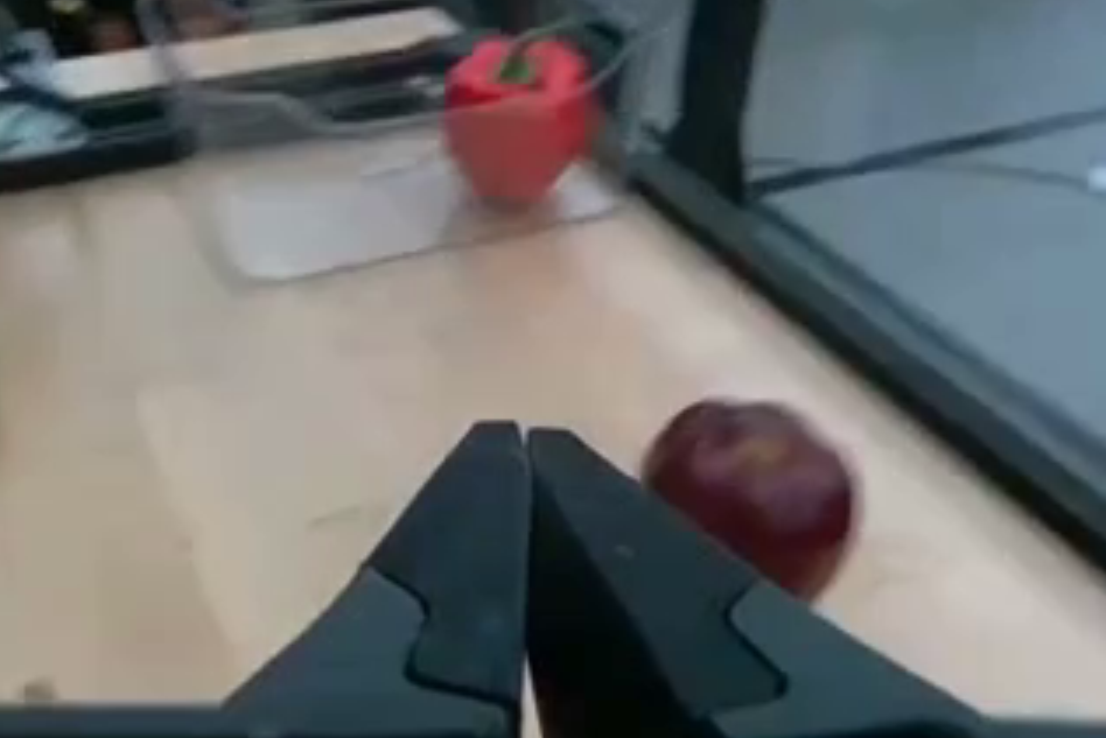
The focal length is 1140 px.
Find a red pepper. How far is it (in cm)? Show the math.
Location: (519, 117)
Edge pixels: (519, 40), (519, 208)
Apparent span = 208 − 40 = 168 px
Real span ≈ 9.1 cm
Distance from the camera = focal length × real span ÷ apparent span = 1140 × 9.1 ÷ 168 = 61.8 cm
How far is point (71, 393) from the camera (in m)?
0.495
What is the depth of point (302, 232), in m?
0.591
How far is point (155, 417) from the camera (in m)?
0.482
